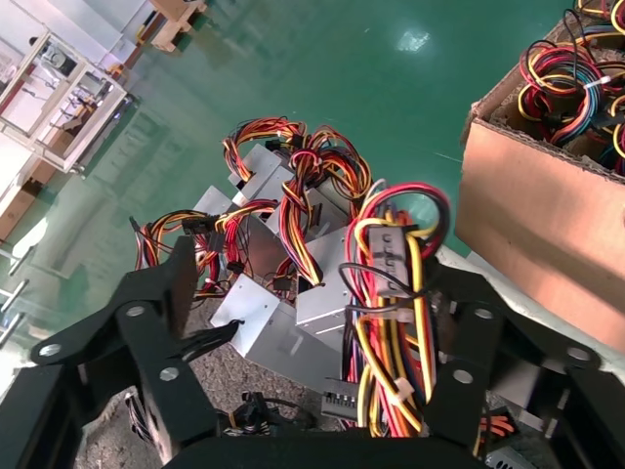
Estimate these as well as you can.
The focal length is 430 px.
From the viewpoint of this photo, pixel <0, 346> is 4.493 m away.
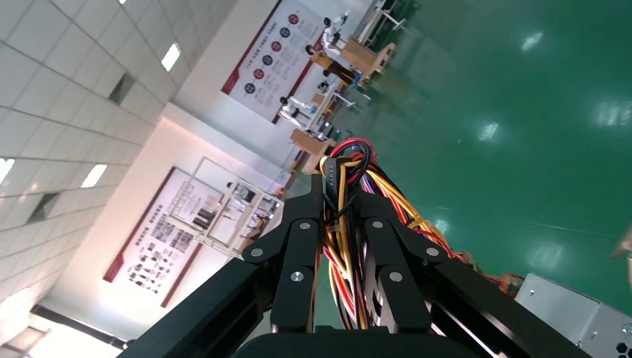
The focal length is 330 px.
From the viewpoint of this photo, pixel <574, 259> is 1.481 m away.
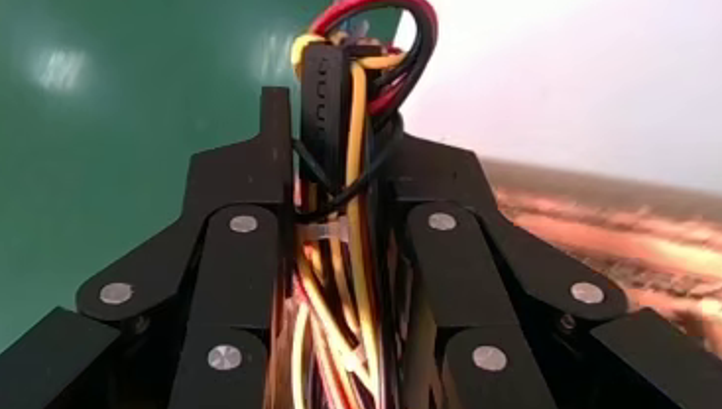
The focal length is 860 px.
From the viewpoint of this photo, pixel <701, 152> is 0.499 m away.
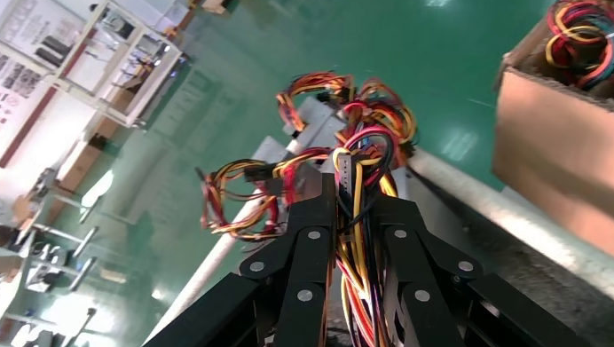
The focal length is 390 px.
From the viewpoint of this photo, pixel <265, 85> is 3.635 m away.
